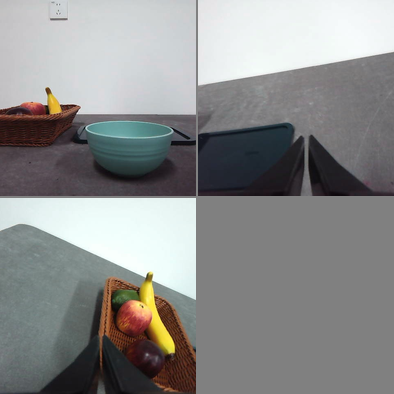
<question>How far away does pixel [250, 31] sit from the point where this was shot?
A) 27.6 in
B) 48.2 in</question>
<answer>A) 27.6 in</answer>
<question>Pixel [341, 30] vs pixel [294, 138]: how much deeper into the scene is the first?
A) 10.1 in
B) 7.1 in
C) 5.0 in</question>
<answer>A) 10.1 in</answer>
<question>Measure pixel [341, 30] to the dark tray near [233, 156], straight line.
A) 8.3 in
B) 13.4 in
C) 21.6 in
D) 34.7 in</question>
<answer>C) 21.6 in</answer>
